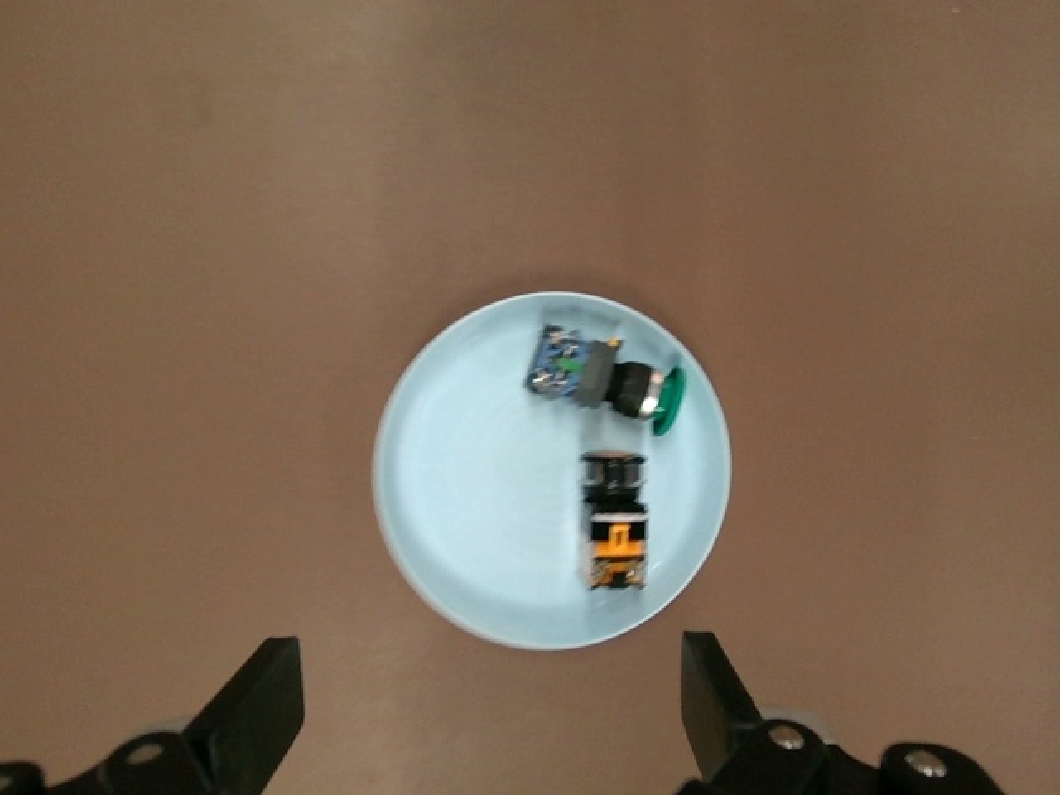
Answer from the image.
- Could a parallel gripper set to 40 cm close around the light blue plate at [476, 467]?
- yes
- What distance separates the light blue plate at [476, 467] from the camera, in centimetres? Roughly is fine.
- I'd say 34 cm.
